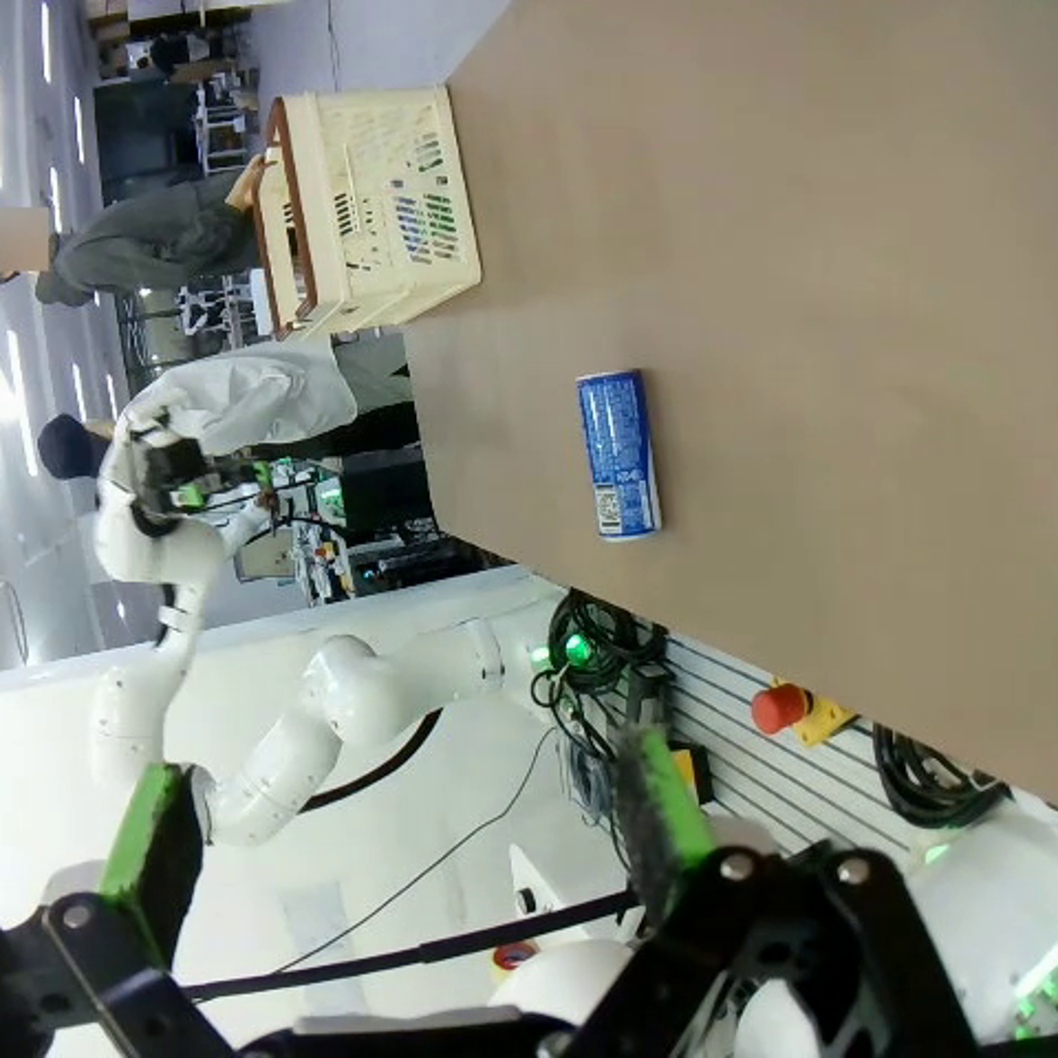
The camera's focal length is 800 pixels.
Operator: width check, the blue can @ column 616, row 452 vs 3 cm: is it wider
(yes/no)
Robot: Yes
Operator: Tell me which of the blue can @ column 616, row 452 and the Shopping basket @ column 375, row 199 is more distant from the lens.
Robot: Shopping basket
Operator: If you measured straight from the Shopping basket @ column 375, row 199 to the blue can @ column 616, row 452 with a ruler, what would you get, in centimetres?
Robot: 44.2
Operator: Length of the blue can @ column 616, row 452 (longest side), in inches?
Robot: 5.2
